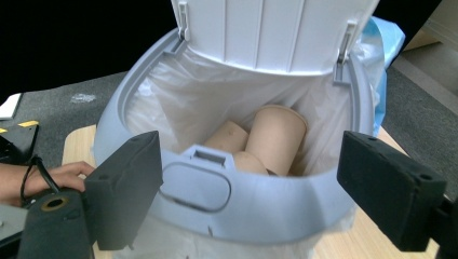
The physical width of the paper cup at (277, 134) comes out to 6 cm.
